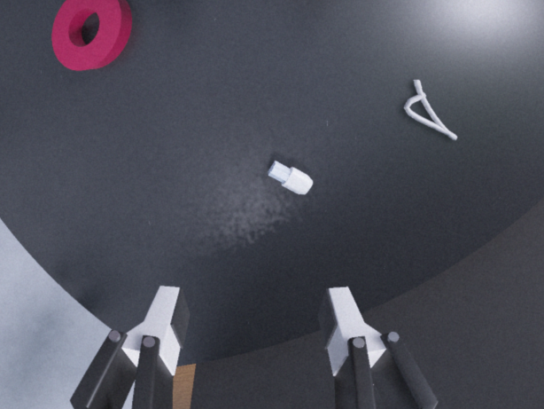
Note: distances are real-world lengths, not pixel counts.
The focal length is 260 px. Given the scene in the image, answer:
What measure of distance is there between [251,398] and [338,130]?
455mm

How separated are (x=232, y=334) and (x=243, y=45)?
0.357 meters

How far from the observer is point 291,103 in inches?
7.56

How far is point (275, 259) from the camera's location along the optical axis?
27.1 centimetres

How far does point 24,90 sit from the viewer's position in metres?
0.154

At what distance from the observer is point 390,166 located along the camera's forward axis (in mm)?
224

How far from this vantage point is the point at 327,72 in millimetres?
181

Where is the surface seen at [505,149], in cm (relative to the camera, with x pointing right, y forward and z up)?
(28.4, 21.9, 6.4)

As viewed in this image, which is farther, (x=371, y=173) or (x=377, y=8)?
(x=371, y=173)

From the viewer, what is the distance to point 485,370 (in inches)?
8.72

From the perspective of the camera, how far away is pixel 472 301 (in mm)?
314

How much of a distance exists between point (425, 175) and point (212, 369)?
1.735ft

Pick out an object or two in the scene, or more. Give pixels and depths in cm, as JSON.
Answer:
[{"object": "plug", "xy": [291, 177], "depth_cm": 21.2}]

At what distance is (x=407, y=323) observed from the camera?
0.359m

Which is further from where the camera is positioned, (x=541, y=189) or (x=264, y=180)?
(x=541, y=189)

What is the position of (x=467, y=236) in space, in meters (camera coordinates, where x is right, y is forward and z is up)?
(0.265, 0.280, -0.044)

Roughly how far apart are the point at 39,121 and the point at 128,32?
13.4 cm

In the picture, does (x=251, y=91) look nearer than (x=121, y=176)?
Yes
